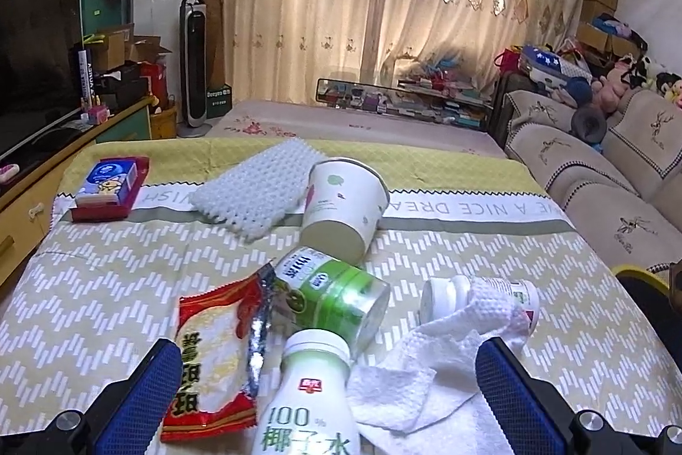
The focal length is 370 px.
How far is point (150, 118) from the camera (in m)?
1.970
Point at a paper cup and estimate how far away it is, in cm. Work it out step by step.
Position in the image: (345, 200)
Opposite edges: (306, 193), (377, 222)
Size in the image = sqrt((377 - 306)**2 + (222 - 193)**2) = 77 px
Real size ~ 6.4 cm
Depth = focal length * real size / size in the image = 370 * 6.4 / 77 = 30.8 cm
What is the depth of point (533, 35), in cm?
219.4
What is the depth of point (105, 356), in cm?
21.5
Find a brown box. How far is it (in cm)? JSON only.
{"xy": [594, 38], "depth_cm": 171.4}
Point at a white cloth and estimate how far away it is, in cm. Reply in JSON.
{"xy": [440, 445], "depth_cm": 19.2}
